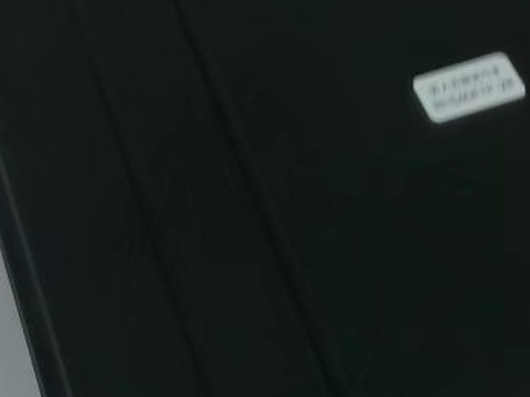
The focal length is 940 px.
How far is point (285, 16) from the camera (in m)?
0.268
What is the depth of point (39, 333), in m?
0.237
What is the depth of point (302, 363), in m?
0.221
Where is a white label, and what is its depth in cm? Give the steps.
Pixel: (473, 86)
Endpoints: (421, 102), (517, 73)
Span in pixels = √((517 - 421)² + (102 - 73)²) = 100 px
Real span ≈ 2.8 cm
Distance from the camera = focal length · real span / span in pixels = 940 · 2.8 / 100 = 26.3 cm
